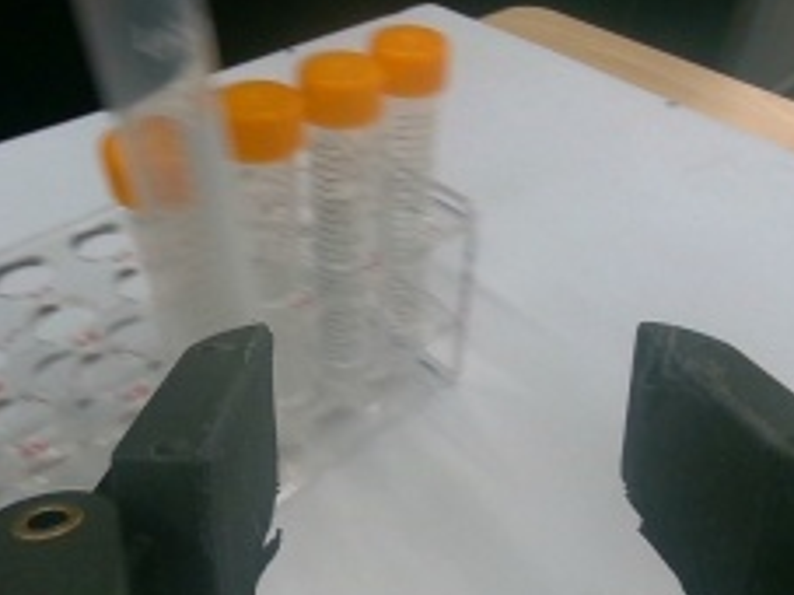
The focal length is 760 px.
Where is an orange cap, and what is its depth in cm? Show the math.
Pixel: (341, 71)
Opposite edges: (302, 91), (379, 91)
Size in pixels = 379 - 302 = 77 px
Actual size ≈ 1.8 cm
Distance = focal length · actual size / size in pixels = 760 · 1.8 / 77 = 17.8 cm
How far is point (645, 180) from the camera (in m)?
0.372
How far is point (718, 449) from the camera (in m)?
0.083
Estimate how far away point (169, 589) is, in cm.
7.8
